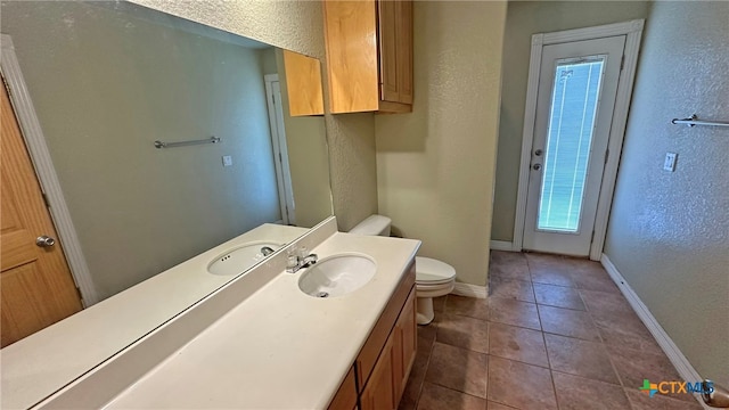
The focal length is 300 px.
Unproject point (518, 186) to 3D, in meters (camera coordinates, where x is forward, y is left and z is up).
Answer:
(3.03, -1.58, 0.19)

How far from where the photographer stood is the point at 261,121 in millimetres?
1256

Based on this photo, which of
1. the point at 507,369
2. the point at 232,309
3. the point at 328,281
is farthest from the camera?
the point at 507,369

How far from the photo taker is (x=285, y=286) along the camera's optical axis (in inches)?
46.6

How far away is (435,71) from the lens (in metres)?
2.07

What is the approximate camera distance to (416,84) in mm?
2143

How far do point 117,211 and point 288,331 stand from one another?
0.57 m

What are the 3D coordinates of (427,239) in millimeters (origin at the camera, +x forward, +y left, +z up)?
(2447, -523, -287)

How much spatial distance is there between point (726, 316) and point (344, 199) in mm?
1962

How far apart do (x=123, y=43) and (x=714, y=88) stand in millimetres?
2580

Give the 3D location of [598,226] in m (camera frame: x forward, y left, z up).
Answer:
(2.88, -2.27, -0.20)

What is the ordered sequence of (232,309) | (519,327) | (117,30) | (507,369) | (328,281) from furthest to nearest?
(519,327)
(507,369)
(328,281)
(232,309)
(117,30)

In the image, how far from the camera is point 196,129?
98cm

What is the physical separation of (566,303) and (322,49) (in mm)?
2520

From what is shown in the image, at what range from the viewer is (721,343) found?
1380 mm

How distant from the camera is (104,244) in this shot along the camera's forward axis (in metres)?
0.73

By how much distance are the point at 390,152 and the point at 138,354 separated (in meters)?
1.95

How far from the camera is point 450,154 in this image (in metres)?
2.19

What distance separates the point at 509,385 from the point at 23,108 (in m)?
2.15

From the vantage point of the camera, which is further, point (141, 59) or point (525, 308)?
point (525, 308)

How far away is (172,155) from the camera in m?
0.90

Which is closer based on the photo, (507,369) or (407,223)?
(507,369)

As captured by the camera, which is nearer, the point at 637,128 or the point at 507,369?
the point at 507,369
